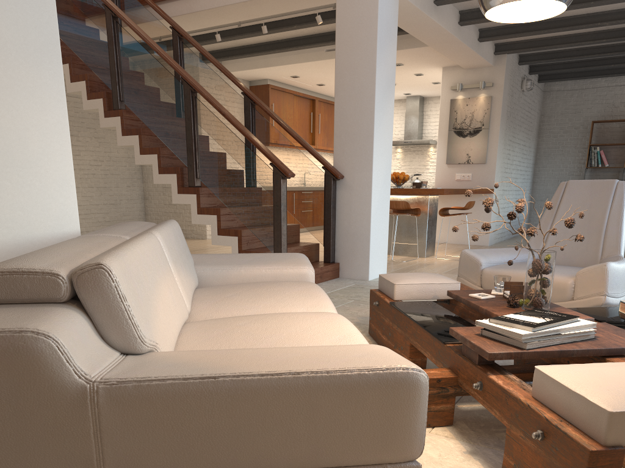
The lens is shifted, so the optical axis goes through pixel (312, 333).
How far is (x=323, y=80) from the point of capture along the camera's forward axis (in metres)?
9.78

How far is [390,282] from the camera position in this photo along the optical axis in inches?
124

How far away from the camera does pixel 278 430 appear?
4.09 feet

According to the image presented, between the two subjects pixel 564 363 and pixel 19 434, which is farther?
pixel 564 363

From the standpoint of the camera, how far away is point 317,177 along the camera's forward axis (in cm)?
547

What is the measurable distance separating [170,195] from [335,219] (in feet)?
17.2

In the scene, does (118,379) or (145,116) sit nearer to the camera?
(118,379)

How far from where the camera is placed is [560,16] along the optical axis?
22.2 ft

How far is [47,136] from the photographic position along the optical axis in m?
2.40

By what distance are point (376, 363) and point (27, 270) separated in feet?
2.94

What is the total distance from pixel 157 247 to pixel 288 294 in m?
0.71

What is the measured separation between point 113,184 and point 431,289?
26.4 ft

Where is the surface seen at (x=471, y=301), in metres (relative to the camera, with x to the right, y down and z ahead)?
(0.80, -0.16, 2.67)

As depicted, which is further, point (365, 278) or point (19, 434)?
point (365, 278)

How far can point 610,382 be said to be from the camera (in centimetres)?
146

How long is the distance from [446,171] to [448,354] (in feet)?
24.6

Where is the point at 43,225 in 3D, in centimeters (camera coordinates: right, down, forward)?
(-124, -49, 244)

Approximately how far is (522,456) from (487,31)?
7448 millimetres

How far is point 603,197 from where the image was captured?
366 cm

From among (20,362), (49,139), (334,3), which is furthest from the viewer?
(334,3)

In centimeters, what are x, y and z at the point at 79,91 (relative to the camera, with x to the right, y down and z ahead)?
(-250, -259, 569)

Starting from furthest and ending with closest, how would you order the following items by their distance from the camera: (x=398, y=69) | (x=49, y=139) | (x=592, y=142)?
1. (x=592, y=142)
2. (x=398, y=69)
3. (x=49, y=139)

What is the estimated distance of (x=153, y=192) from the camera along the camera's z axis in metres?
9.95
